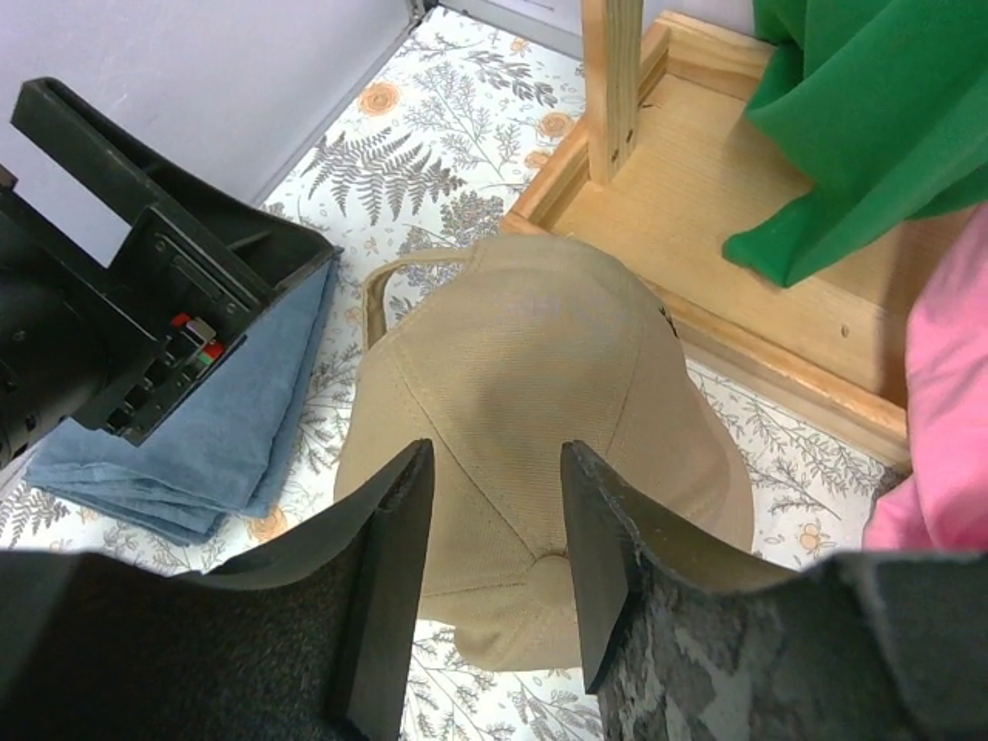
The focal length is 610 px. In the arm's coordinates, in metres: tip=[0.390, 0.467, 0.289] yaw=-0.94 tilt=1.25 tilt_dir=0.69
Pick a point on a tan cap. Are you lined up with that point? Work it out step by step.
Tan cap: at (544, 348)
Going straight down, the gripper lands at: (522, 488)
Gap right in the image: about 0.008 m
Gap up in the image: about 0.047 m
Image right, in the arm's axes = (cos(yaw), sin(yaw)) = (cos(-0.94), sin(-0.94)) = (0.590, -0.808)
Image up, in the arm's axes = (-sin(yaw), cos(yaw)) = (0.808, 0.590)
Move = gap right * image right + gap up * image up = 0.008 * (0.590, -0.808) + 0.047 * (0.808, 0.590) = (0.043, 0.021) m
New position = tip + move = (0.390, 0.467) + (0.043, 0.021) = (0.433, 0.488) m
Distance to move = sqrt(0.043^2 + 0.021^2) = 0.048 m
Lined up (within 0.02 m)? 0.048 >= 0.02, so no
